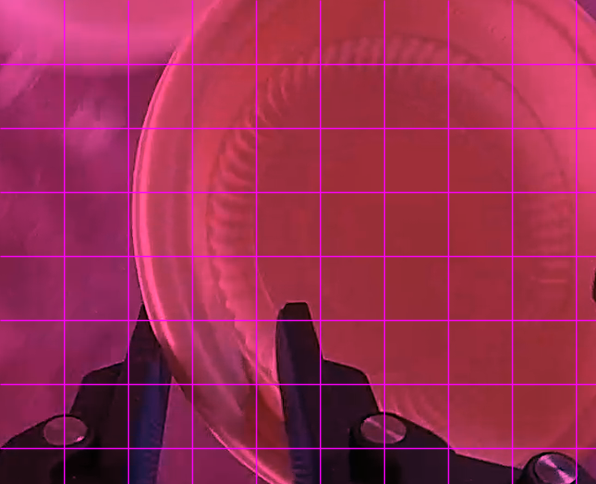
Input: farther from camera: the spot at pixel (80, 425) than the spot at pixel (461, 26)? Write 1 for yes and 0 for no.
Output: 0
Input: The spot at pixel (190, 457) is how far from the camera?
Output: 18.1 cm
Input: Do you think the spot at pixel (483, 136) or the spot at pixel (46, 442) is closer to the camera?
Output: the spot at pixel (46, 442)
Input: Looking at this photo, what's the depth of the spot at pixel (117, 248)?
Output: 19.1 cm
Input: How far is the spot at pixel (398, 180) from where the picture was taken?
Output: 15.0 cm
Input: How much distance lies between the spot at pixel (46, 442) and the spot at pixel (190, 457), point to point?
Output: 11.7 cm
